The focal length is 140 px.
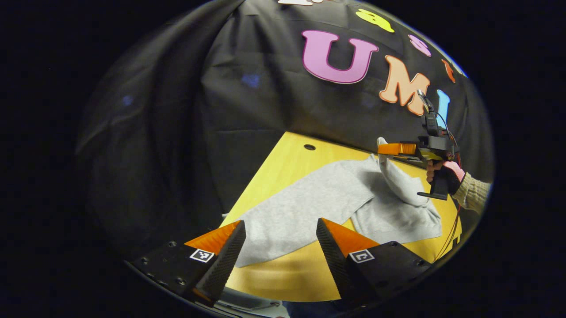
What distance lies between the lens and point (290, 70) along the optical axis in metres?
0.503

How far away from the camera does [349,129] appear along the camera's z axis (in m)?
0.621

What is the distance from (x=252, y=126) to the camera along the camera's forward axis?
0.636 metres

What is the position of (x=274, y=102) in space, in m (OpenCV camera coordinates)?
(-0.041, -0.314, 0.607)

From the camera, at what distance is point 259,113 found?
0.616 metres

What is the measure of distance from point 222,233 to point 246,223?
0.502 feet

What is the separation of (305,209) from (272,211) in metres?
0.076

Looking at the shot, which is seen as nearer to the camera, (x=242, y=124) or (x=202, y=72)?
(x=202, y=72)

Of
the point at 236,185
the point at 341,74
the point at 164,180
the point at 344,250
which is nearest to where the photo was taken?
the point at 344,250

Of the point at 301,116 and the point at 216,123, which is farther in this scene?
the point at 301,116

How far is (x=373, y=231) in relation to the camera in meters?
0.244

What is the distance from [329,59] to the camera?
0.429m

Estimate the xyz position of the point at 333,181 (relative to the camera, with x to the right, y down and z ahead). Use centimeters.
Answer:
(15.3, 6.9, 40.9)

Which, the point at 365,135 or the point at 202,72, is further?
the point at 365,135

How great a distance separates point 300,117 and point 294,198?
18.83 inches

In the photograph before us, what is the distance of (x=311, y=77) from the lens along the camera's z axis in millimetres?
510

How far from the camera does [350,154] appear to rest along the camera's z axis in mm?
600

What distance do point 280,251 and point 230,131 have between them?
583 millimetres

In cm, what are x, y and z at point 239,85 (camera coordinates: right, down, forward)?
(-18.7, -37.7, 51.1)

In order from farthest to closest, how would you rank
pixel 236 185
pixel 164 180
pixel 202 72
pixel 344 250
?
1. pixel 236 185
2. pixel 202 72
3. pixel 164 180
4. pixel 344 250

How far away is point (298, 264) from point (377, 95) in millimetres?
746

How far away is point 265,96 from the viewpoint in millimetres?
580

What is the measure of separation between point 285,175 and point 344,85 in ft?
1.662
